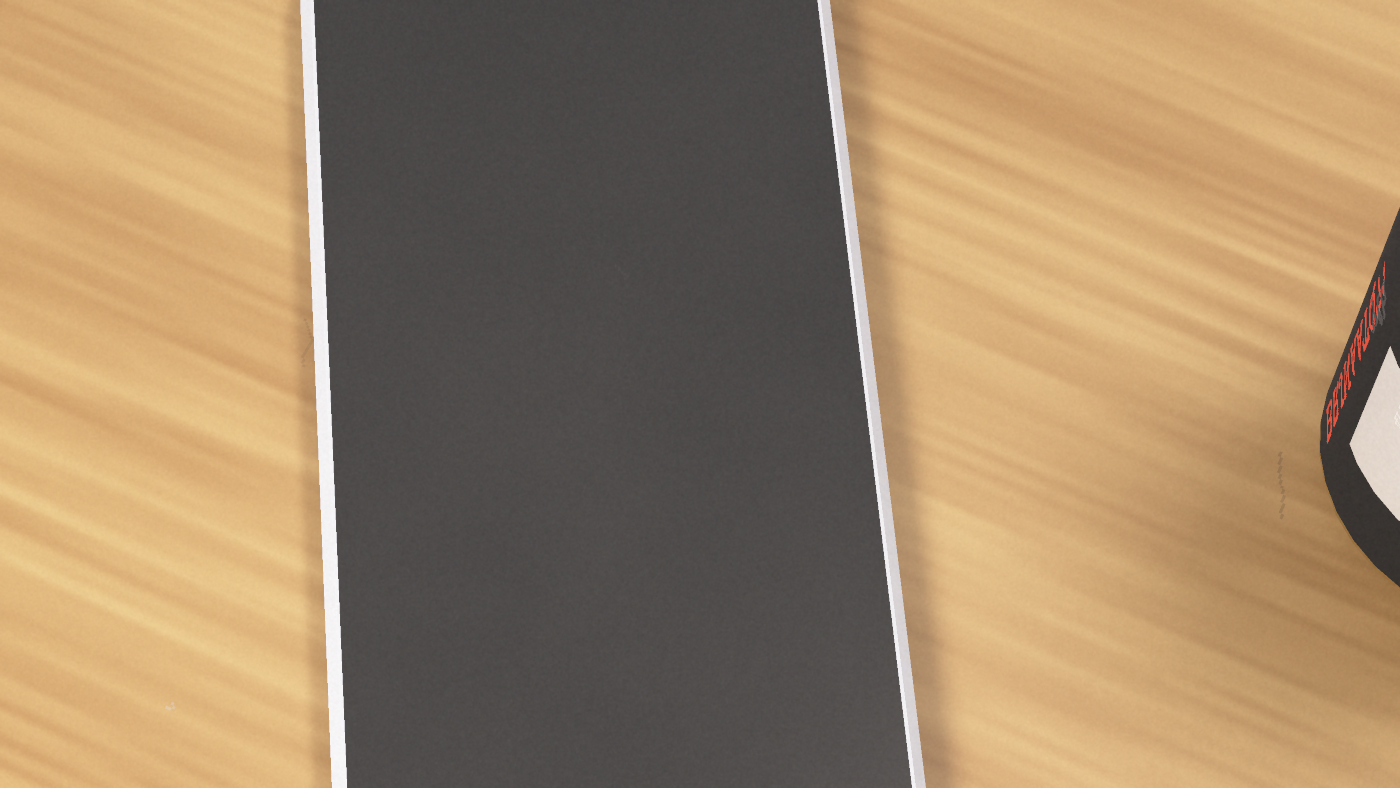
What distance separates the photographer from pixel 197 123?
1.720ft

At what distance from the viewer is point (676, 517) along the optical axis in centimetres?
48.8

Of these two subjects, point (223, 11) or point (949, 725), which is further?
point (223, 11)

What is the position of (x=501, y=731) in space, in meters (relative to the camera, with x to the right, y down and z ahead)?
(-0.026, 0.044, 0.472)

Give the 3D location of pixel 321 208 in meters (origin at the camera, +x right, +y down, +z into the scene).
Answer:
(-0.053, -0.026, 0.509)

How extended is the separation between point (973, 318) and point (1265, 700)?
6.9cm

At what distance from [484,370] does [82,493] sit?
2.24 inches

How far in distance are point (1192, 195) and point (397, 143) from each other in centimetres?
11.4

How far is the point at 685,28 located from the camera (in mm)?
525

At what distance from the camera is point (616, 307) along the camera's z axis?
50.3 cm

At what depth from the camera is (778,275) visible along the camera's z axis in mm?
506

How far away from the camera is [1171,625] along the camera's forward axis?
19.36 inches

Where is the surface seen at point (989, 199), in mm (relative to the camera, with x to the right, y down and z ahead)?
(41, -28, 522)

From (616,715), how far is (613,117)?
92 mm

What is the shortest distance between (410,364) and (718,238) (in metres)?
0.047

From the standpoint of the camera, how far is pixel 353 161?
51.2 cm

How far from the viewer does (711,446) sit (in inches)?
19.41

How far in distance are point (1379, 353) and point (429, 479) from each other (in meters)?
0.126

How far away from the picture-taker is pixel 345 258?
505 mm
